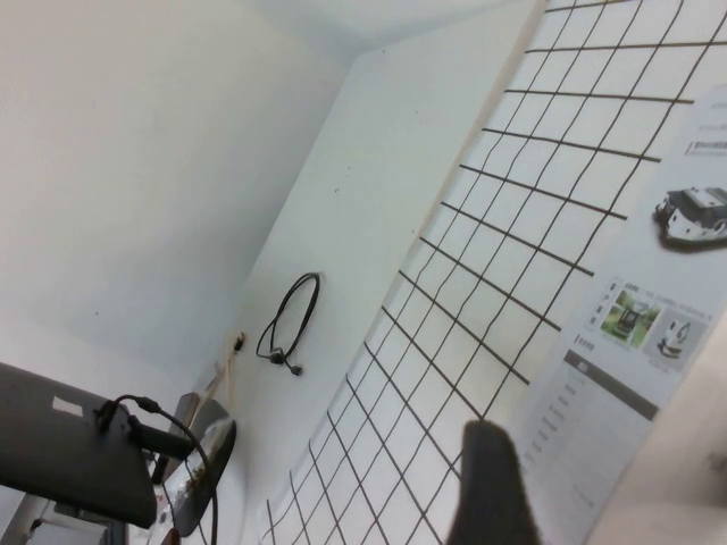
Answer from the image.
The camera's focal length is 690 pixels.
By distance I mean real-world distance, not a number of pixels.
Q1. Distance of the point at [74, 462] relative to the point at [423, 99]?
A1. around 24.2 inches

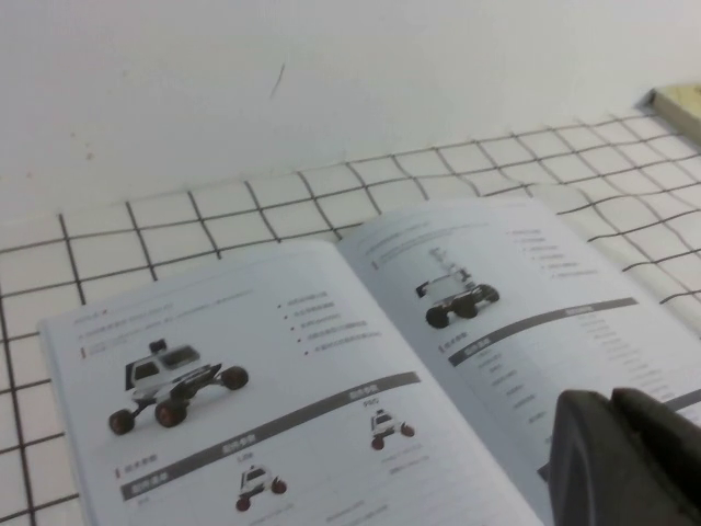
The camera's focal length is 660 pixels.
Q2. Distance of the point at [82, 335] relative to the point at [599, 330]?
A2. around 14.2 inches

